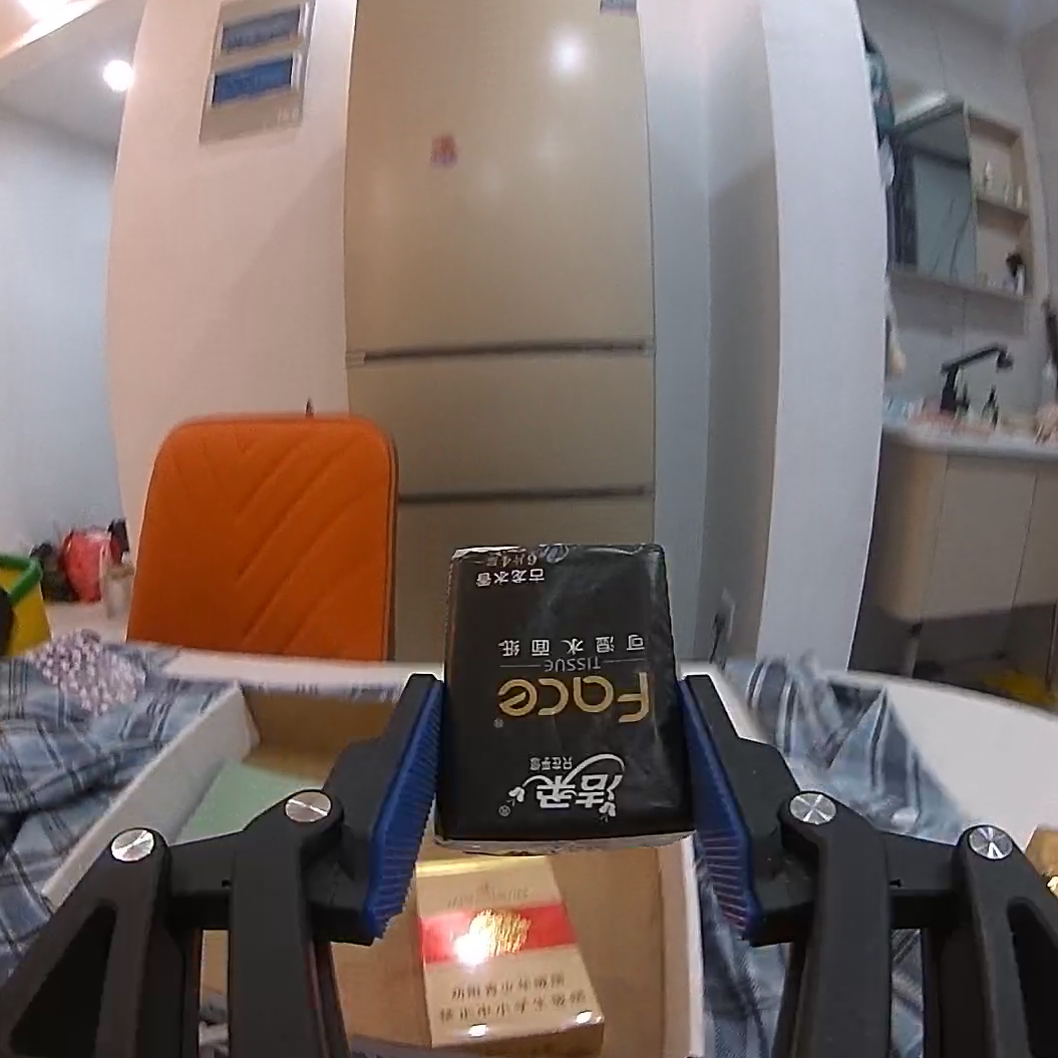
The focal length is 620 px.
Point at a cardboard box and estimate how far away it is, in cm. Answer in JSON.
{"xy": [630, 901], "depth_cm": 22.5}
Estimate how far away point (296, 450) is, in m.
0.495
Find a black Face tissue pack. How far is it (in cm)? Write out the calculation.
Position in the image: (563, 715)
Opposite edges: (446, 702), (678, 693)
Size in pixels = √((678 - 446)² + (702 - 693)²) = 232 px
Actual size ≈ 4.4 cm
Distance = focal length · actual size / size in pixels = 620 · 4.4 / 232 = 11.8 cm
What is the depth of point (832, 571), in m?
1.188
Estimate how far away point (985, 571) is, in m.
1.208
